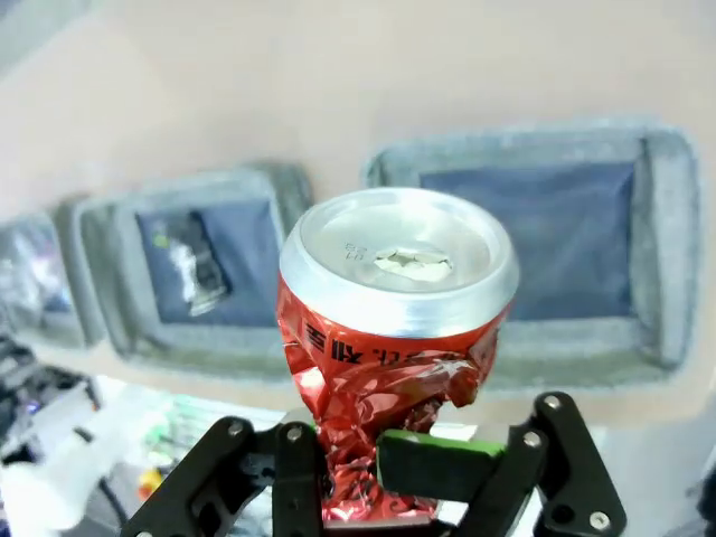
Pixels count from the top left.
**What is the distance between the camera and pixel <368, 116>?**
14.7 inches

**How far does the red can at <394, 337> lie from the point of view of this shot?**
3.8 inches

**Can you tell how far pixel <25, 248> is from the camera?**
20.5 inches

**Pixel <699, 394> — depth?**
14.1 inches

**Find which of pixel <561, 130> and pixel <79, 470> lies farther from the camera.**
pixel <79, 470>

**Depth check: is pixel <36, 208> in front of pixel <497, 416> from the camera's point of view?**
nope

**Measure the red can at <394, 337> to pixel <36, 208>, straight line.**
29.2 inches

